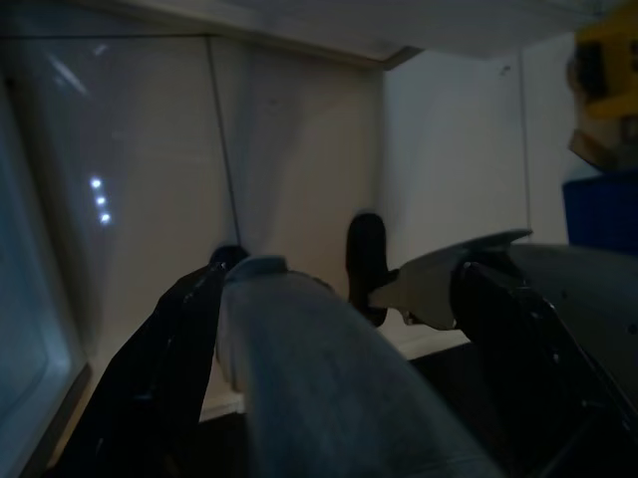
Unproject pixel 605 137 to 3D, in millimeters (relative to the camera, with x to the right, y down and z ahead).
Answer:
(655, -231, 935)

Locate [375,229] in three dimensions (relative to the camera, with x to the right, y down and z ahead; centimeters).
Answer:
(9.5, -1.5, 73.0)

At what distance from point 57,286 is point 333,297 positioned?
49.8 cm

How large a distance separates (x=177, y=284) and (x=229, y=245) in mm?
587

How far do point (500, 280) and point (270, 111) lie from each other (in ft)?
2.05

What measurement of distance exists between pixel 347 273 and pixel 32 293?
0.47 meters

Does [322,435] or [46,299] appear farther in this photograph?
[46,299]

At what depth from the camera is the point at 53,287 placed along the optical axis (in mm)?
556

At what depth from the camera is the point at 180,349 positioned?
7.8 centimetres

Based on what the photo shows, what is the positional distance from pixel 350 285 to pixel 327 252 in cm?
7.6

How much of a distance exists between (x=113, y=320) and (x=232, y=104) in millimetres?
380

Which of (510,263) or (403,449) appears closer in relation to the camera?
(403,449)

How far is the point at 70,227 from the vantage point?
0.58 metres

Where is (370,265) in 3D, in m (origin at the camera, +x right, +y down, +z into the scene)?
(0.085, 0.049, 0.722)

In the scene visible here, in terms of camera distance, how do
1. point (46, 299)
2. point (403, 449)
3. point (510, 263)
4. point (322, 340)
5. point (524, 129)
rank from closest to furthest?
point (403, 449), point (322, 340), point (510, 263), point (46, 299), point (524, 129)

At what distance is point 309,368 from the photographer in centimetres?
16.6

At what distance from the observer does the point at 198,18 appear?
584mm

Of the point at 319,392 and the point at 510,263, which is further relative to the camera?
the point at 510,263

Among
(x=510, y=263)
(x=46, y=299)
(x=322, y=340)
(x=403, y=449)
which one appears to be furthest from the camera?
(x=46, y=299)

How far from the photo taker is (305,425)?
141 mm

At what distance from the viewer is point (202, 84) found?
0.63 metres

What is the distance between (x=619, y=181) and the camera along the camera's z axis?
0.90 m

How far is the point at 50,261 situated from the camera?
55.3 centimetres
